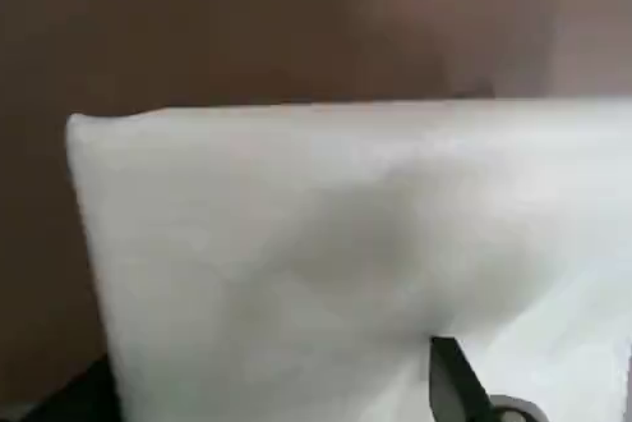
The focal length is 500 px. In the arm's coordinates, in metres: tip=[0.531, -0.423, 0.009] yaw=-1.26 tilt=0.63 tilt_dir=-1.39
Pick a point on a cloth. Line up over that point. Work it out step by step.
Cloth: pixel (284, 252)
Where the gripper would land: (287, 344)
Error right in the image ~ -0.014 m
Error up in the image ~ 0.040 m
Image right, in the arm's axes = (cos(yaw), sin(yaw)) = (cos(-1.26), sin(-1.26)) = (0.306, -0.952)
Image up, in the arm's axes = (-sin(yaw), cos(yaw)) = (0.952, 0.306)
Move = error right * image right + error up * image up = -0.014 * (0.306, -0.952) + 0.040 * (0.952, 0.306) = (0.034, 0.026) m
Target = tip + move = (0.531, -0.423) + (0.034, 0.026) = (0.565, -0.397) m
Distance to move = sqrt(0.034**2 + 0.026**2) = 0.043 m
Already lined up (within 0.02 m)? 0.043 >= 0.02, so no
